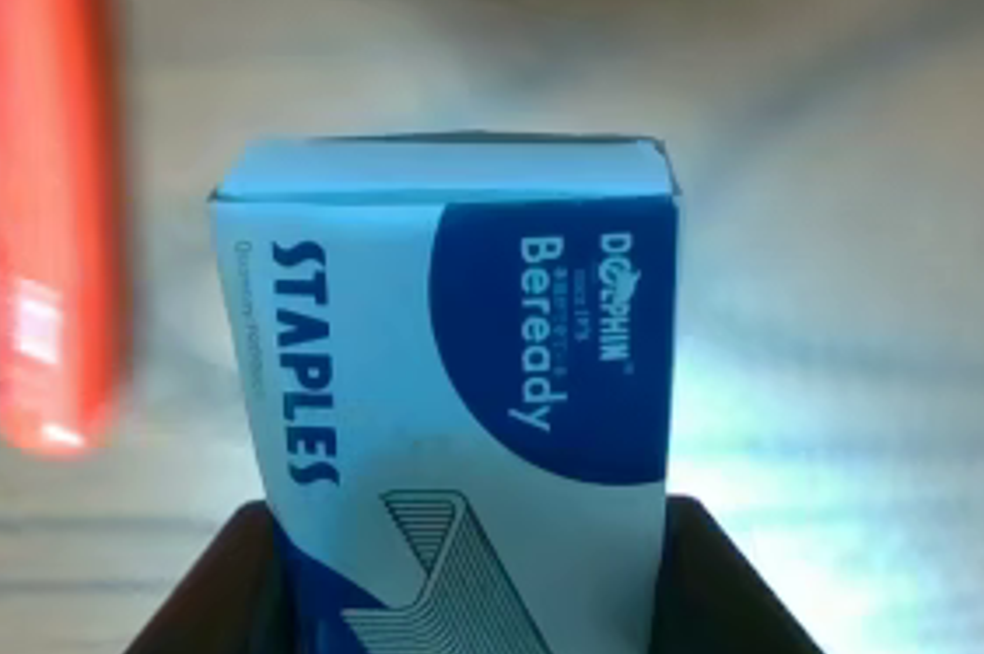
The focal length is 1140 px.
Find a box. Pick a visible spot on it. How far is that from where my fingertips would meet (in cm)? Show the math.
Where the fingertips would meet: at (456, 593), depth ≈ 9.5 cm
Box: at (449, 267), depth ≈ 7.3 cm
Ahead = object depth − fingertip depth = 7.3 − 9.5 = -2.2 cm
Right of the fingertips ≈ 0.0 cm
Down from the fingertips ≈ -2.9 cm
Straight-line distance = √(ahead² + right² + down²) = √((-2.2)² + 0.0² + (-2.9)²) = 3.6 cm
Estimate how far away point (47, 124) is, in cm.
18.1
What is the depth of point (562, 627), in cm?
8.1
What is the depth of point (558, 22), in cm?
19.0
